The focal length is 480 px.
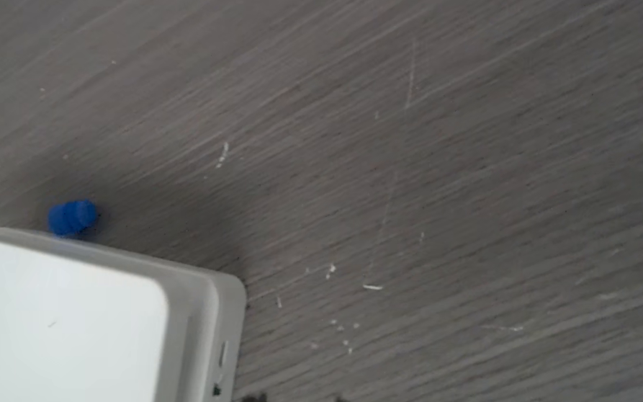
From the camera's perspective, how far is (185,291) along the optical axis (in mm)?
176

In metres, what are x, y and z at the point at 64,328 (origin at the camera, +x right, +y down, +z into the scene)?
(-0.094, 0.042, 0.180)

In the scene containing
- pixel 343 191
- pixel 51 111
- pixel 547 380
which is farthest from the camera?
pixel 51 111

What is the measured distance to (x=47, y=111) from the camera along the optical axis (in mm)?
282

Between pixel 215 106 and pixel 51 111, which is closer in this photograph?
pixel 215 106

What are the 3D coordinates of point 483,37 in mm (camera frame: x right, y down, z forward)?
(65, -62, 189)

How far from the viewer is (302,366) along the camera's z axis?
8.01 inches

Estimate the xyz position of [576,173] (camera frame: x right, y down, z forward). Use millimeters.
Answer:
(90, -10, 172)

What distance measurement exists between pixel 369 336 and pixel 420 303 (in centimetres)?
2.4

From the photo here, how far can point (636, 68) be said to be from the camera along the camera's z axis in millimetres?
168

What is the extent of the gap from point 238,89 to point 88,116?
0.322ft

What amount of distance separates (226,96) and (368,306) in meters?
0.114

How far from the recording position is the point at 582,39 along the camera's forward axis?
0.175 m

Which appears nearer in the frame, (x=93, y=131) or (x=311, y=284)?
(x=311, y=284)

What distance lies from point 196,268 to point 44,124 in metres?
0.152

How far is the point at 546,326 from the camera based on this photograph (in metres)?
0.171

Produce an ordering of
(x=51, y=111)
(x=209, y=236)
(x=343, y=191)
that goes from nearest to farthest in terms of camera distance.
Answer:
(x=343, y=191) → (x=209, y=236) → (x=51, y=111)

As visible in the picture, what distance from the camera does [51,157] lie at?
0.904 ft

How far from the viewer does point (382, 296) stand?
7.63 inches

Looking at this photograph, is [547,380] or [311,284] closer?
[547,380]

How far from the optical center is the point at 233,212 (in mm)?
224

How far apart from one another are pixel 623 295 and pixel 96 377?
0.586 feet

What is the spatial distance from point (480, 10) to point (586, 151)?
0.216 ft
